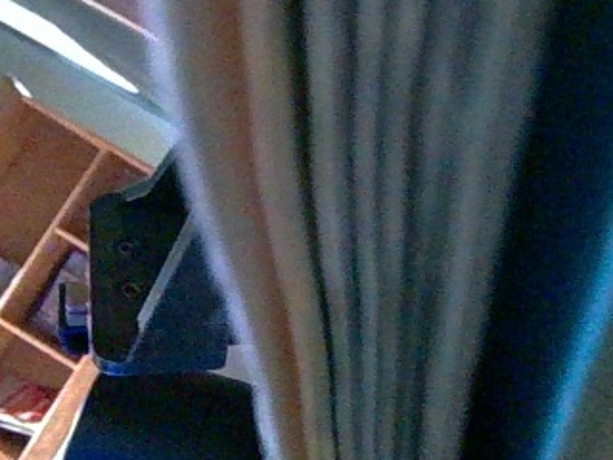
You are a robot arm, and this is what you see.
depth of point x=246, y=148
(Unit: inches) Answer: The depth is 2 in.
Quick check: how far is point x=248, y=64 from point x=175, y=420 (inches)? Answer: 8 in
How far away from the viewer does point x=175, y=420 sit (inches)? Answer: Roughly 9 in.
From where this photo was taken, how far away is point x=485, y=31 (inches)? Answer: Depth: 2 in.
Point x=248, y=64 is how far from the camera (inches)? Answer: Depth: 2 in.
